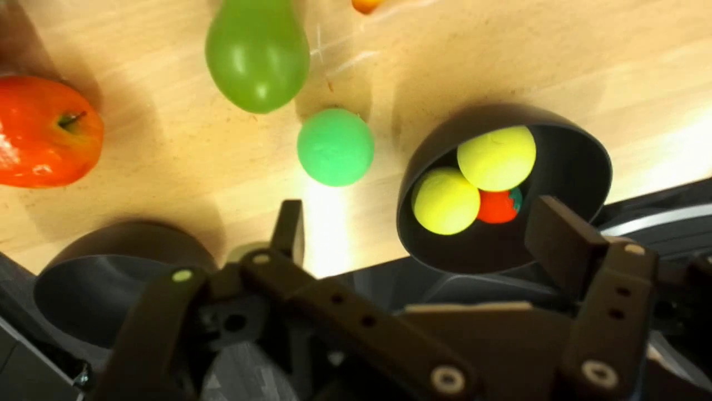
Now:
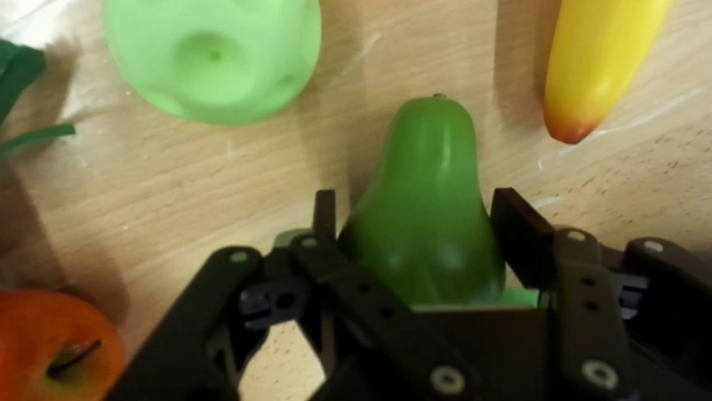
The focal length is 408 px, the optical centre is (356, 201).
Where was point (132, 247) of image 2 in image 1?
[99, 58]
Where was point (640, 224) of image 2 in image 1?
[431, 74]
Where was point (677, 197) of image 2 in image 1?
[455, 58]
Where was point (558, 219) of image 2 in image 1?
[376, 66]
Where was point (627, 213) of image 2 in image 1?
[422, 66]
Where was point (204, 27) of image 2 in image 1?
out of view
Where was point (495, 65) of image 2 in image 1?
out of view
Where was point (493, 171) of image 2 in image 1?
[330, 28]
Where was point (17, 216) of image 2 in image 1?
[22, 30]
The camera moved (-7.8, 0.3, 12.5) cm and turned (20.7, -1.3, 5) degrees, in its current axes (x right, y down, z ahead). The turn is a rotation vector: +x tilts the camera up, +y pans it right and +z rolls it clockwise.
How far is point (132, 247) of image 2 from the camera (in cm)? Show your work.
Match in image 1: (99, 58)
Lens distortion: small
Without the rotation = (99, 58) rotated by (-20.7, 1.3, -5) degrees = (119, 232)
Parallax in y = 232 - 247 = -15 px
Pixels from centre = 232 - 201 = 31 px
Depth = (focal length · move down - pixels from centre · move ahead) / parallax = (408 · 0.3 - 31 · 12.5) / (-15) = (122.4 - 387.5) / (-15) = -265.1 / (-15) = 17.7 cm
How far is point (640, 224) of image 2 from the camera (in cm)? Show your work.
Match in image 1: (431, 74)
Lens distortion: small
Without the rotation = (431, 74) rotated by (-20.7, 1.3, -5) degrees = (432, 219)
Parallax in x = 432 - 640 = -208 px
Pixels from centre = 432 - 356 = 76 px
Depth = (focal length · move right - pixels from centre · move ahead) / parallax = (408 · (-7.8) - 76 · 12.5) / (-208) = (-3182.4 - 950) / (-208) = -4132.4 / (-208) = 19.9 cm
